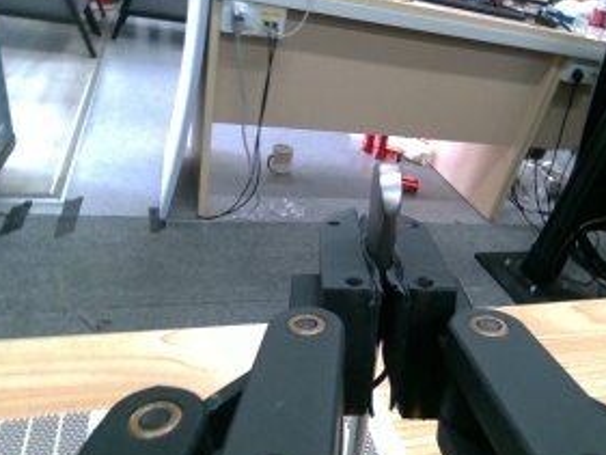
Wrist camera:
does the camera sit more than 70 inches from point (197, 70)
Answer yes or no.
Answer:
No
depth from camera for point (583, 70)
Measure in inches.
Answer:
62.1 inches
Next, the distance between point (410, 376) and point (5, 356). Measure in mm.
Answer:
245 millimetres
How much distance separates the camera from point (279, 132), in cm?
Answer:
231.4 centimetres
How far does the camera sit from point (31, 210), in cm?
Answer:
145.0 centimetres
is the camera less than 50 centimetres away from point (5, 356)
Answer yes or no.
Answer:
Yes
